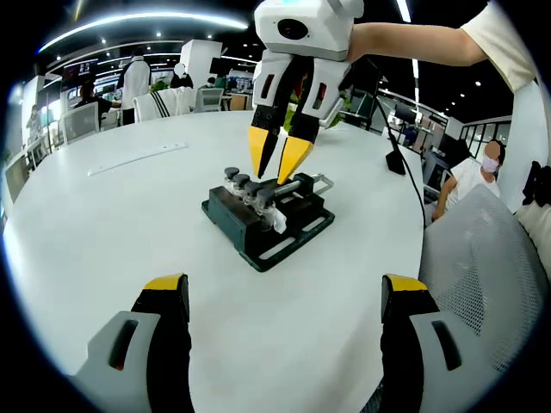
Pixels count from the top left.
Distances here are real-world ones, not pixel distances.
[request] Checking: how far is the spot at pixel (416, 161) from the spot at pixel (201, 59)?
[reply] 454.9 cm
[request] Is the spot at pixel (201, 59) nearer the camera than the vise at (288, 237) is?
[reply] nope
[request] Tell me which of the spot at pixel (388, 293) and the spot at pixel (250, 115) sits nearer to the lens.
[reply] the spot at pixel (388, 293)
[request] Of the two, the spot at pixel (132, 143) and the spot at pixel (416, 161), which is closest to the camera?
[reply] the spot at pixel (132, 143)
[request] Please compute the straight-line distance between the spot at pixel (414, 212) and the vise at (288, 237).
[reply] 32.8 cm
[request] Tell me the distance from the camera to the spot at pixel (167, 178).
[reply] 29.0 cm
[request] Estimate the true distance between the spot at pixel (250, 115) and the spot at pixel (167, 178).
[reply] 84.2 cm
